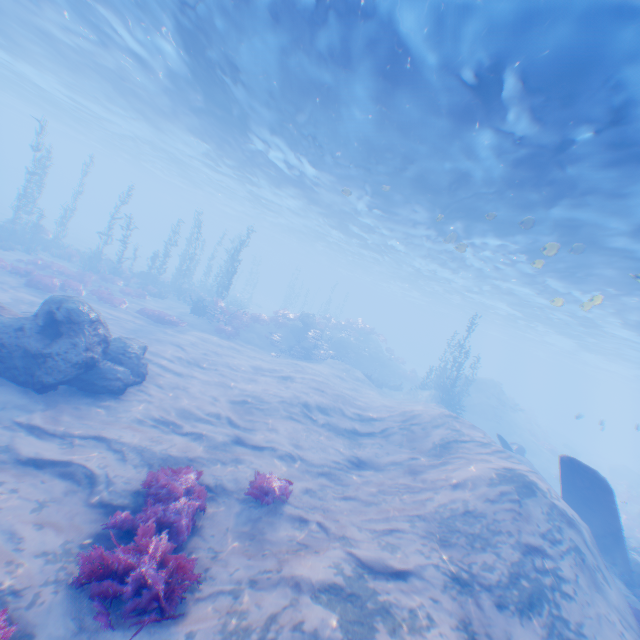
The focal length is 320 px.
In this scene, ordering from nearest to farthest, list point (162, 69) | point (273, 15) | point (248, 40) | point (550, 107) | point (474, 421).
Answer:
1. point (550, 107)
2. point (273, 15)
3. point (248, 40)
4. point (162, 69)
5. point (474, 421)

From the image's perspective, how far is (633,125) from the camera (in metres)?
8.17

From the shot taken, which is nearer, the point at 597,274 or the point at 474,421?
the point at 597,274

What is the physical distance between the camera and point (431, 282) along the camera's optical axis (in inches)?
1626

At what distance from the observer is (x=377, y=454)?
12062 millimetres

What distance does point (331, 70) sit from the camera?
11.0 m

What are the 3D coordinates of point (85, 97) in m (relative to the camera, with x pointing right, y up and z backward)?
(-19.77, 18.76, -26.98)

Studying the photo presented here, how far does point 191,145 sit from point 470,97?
25.0m

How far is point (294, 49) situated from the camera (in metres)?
10.8

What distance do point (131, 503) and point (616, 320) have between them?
3165 centimetres

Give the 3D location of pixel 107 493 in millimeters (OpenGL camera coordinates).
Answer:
(-4410, -3600, -6641)

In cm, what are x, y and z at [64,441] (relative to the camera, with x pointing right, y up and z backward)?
(-598, -284, -749)

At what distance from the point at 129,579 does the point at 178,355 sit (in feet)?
38.8

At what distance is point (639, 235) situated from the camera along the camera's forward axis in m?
12.6

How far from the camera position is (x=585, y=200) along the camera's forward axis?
1191 centimetres

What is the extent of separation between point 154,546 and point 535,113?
13.6 m

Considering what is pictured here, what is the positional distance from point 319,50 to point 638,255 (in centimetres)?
1558

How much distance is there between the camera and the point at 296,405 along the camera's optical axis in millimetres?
13812

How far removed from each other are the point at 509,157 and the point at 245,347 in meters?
17.9

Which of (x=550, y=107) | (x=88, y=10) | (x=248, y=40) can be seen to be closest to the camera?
(x=550, y=107)

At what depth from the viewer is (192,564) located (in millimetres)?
5418

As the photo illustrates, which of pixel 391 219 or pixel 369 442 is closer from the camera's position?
pixel 369 442

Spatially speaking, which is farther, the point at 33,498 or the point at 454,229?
the point at 454,229
